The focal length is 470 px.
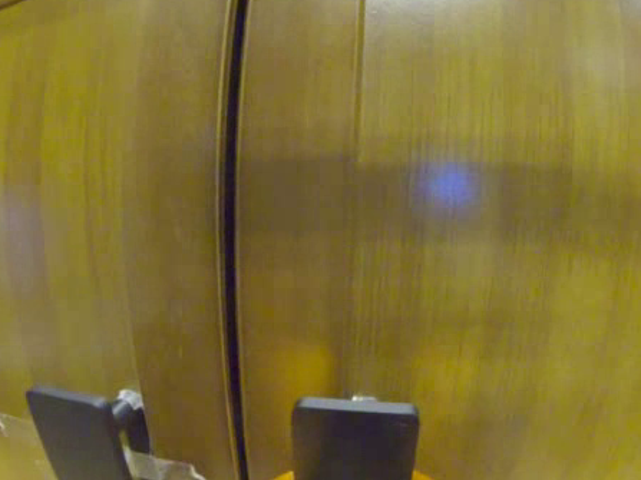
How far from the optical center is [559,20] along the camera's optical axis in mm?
110

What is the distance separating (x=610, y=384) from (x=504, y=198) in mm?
80

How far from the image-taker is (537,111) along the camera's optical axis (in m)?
0.12

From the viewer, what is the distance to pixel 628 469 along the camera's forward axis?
12.6cm

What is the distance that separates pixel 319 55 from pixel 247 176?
45 millimetres

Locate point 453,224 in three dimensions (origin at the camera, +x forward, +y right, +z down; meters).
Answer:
(0.124, 0.037, -0.006)

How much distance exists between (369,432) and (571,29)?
14.1 centimetres

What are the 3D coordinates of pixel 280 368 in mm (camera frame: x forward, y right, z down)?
(137, -13, 45)

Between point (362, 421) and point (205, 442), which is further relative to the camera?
point (205, 442)

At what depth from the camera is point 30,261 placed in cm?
14.5

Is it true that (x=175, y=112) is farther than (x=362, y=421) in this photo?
Yes

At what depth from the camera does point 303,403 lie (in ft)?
0.34

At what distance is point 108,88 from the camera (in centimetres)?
13.3

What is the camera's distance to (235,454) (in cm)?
14.3

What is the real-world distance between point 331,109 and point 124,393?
0.421ft

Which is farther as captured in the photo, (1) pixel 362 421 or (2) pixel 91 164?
(2) pixel 91 164

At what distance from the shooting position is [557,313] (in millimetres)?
123

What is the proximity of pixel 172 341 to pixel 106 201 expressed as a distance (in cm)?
5.6

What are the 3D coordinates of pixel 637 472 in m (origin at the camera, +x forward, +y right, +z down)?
(0.125, 0.124, 0.098)

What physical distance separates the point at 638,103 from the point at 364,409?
128 millimetres

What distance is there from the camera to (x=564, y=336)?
12.4 cm
